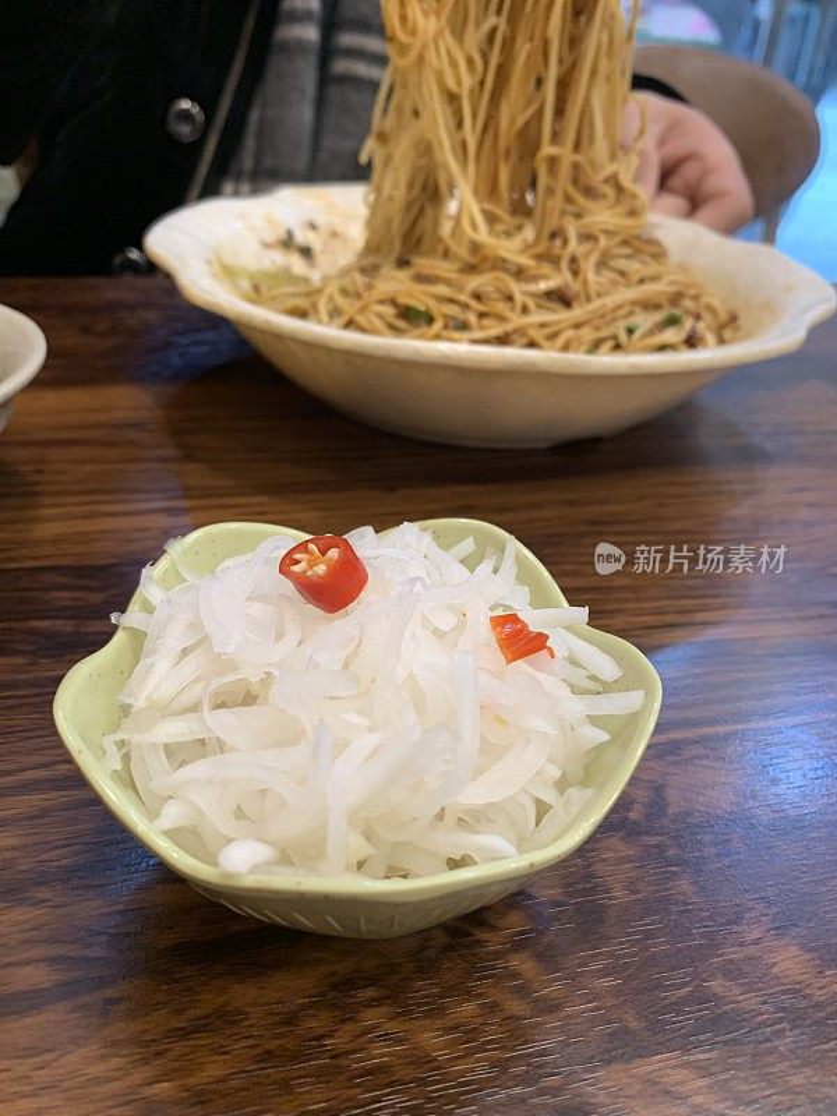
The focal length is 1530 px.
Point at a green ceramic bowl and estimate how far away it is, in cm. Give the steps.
Position in the image: (346, 896)
Endpoints: (66, 745), (622, 787)
Size in the image = √((622 − 66)² + (787 − 745)²) = 558 px
Real size ≈ 10.0 cm
Distance from the camera = focal length × real size ÷ size in the image = 1530 × 10.0 ÷ 558 = 27.4 cm
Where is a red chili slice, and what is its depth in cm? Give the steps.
Position in the image: (325, 571)
Endpoints: (288, 551), (362, 590)
Size in the image = √((362 − 288)² + (590 − 551)²) = 84 px
Real size ≈ 1.7 cm
Distance from the camera = focal length × real size ÷ size in the image = 1530 × 1.7 ÷ 84 = 31.0 cm
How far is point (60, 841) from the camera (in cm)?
31.6
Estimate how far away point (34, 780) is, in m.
0.330
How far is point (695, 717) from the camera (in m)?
0.364
